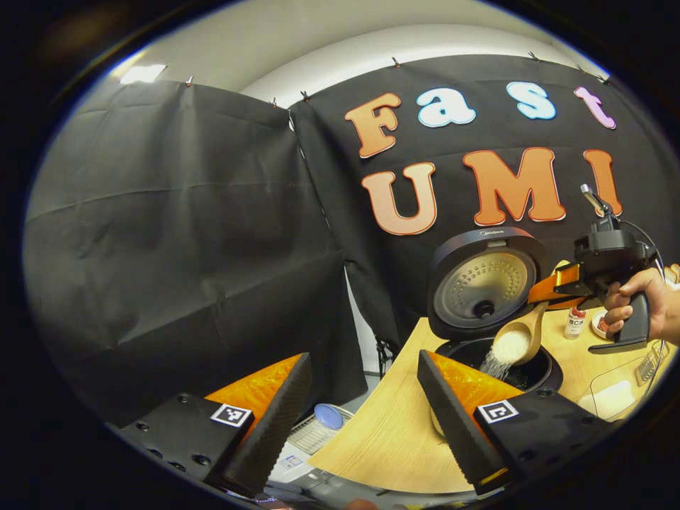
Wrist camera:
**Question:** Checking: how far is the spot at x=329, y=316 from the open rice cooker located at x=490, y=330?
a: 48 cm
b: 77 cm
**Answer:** b

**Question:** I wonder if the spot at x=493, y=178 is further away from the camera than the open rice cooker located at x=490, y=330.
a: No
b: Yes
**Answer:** b

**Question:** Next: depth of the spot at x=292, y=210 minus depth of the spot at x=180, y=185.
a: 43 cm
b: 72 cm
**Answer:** a

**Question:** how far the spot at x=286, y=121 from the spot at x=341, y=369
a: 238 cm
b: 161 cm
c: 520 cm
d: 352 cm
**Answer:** b

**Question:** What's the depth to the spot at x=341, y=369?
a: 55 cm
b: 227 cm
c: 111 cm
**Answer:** c

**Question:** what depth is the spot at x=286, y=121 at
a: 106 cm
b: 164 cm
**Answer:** a

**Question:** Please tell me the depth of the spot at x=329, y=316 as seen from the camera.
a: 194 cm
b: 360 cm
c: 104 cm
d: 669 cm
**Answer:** c

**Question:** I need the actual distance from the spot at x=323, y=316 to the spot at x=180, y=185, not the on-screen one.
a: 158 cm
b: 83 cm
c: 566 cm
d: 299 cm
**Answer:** b

